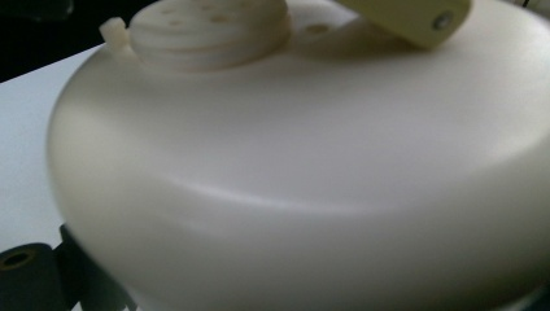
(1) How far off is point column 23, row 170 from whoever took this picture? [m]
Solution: Approx. 0.201 m
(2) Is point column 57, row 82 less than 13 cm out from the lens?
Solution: No
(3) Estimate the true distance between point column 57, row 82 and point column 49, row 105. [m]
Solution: Approx. 0.052 m
